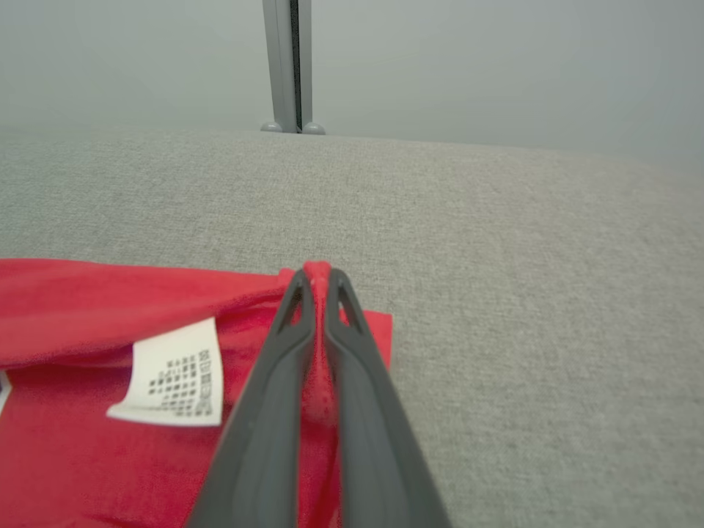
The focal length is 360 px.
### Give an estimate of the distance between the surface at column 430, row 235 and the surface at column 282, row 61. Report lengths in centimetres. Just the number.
45.1

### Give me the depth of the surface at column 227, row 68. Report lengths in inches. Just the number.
20.6

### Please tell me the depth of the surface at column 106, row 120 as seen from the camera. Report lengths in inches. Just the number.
23.2

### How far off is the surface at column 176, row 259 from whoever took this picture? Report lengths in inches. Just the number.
6.8

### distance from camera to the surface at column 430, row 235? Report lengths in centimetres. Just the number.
20.3

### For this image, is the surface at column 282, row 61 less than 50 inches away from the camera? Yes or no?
Yes

